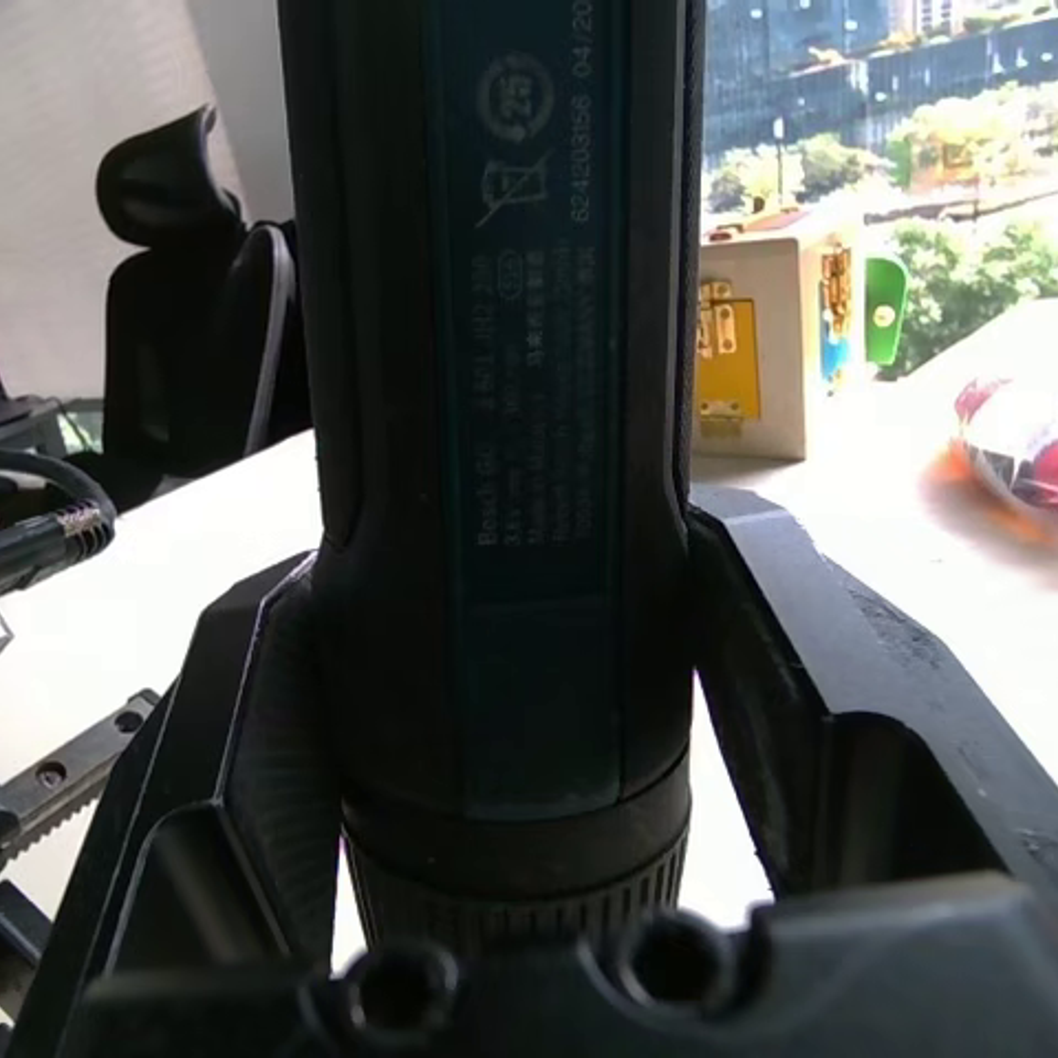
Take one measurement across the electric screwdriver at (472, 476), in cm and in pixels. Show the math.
Real size ≈ 3.1 cm
Opposite edges: (320, 476), (686, 476)
Apparent size = 686 - 320 = 366 px
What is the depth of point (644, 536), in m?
0.073
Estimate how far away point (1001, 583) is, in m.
0.356
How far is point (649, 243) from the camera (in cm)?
6.4
